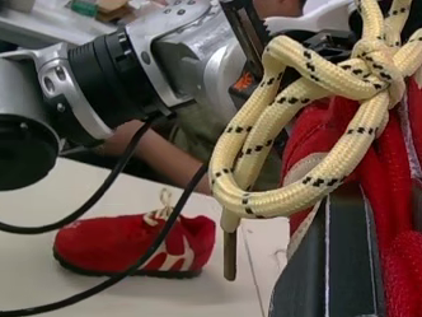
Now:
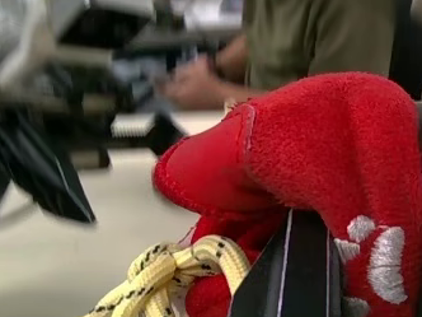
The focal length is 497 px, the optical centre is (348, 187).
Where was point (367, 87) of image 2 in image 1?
moved
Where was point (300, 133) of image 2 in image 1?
moved
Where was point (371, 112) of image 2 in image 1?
moved
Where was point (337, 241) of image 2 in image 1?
moved
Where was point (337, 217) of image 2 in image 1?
moved
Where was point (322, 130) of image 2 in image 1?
moved
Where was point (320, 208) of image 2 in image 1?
moved
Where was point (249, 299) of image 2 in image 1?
on the gripper
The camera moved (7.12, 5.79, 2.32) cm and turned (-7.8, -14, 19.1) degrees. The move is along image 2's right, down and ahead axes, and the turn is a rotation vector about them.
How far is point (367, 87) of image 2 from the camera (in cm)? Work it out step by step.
Same point in image 1: it moved, so can't triangulate
Estimated depth ≈ 7.9 cm
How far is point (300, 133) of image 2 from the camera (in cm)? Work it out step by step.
Same point in image 1: it moved, so can't triangulate
Estimated depth ≈ 7.4 cm
